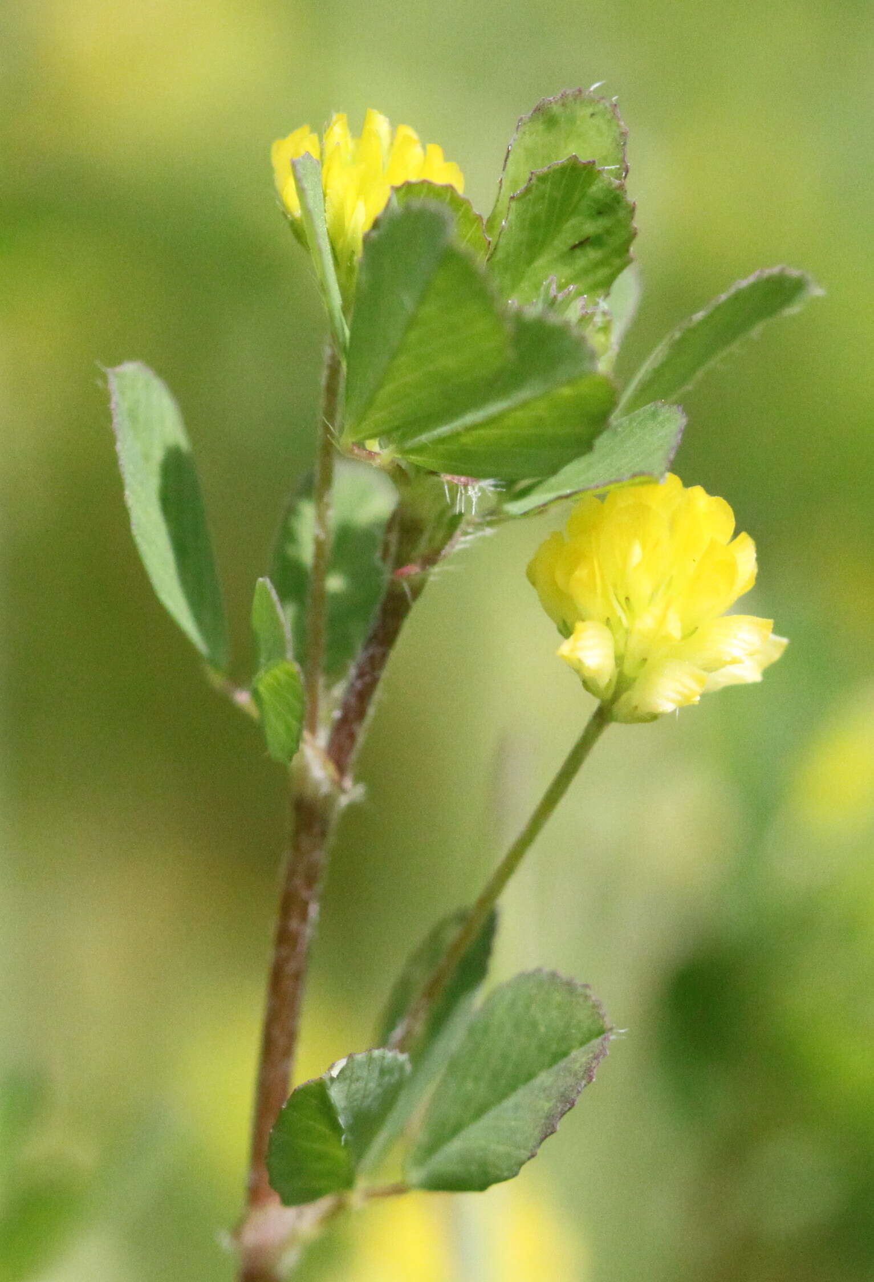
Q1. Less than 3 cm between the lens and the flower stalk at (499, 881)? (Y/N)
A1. N

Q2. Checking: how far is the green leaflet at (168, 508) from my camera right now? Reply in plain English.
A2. Estimated at 6.8 cm.

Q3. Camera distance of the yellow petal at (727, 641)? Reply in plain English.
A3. I'd say 6.0 cm.

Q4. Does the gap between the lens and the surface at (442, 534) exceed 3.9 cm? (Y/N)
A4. Y

